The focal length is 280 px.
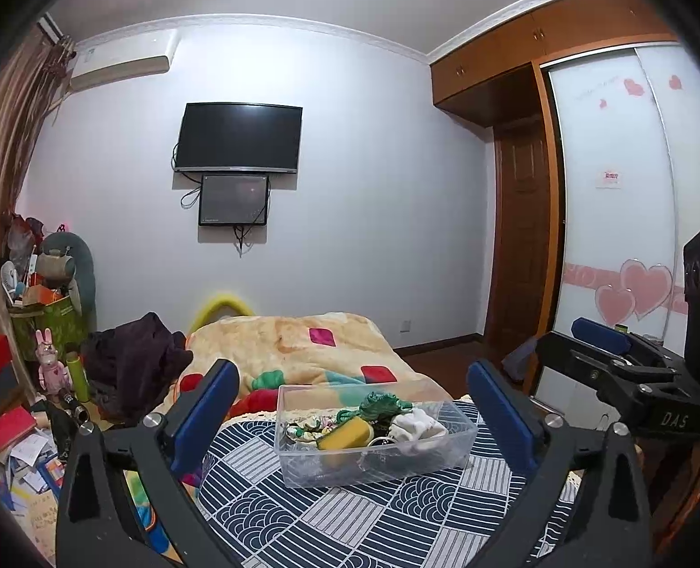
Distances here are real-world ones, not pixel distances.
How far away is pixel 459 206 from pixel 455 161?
0.385 metres

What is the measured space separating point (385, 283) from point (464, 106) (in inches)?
62.65

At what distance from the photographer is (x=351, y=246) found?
5.895 ft

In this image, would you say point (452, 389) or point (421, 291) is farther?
point (421, 291)

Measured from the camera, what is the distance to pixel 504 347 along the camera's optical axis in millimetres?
2124

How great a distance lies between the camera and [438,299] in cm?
217.7

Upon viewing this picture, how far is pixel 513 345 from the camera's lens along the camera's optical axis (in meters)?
2.025

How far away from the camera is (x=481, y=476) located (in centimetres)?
28.4

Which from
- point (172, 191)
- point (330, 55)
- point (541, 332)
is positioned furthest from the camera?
point (330, 55)

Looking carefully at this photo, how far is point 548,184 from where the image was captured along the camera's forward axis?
1615 mm

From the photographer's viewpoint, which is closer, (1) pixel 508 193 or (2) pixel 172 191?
(2) pixel 172 191

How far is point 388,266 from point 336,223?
0.487 m

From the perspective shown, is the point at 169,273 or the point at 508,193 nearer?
the point at 169,273

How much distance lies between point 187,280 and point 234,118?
3.231 ft

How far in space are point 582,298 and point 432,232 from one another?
124.7 cm

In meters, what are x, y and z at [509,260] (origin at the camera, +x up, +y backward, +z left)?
(0.200, -2.064, -1.353)

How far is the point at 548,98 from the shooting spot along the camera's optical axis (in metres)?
0.940

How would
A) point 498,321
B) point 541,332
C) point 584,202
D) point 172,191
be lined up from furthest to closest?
1. point 498,321
2. point 172,191
3. point 541,332
4. point 584,202

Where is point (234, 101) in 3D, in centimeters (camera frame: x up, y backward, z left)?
(112.2, -132.2, 71.7)

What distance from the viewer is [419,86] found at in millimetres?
1776

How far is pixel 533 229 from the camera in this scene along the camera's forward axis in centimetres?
180.9

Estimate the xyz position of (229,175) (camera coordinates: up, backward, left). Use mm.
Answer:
(606, -1362, 675)
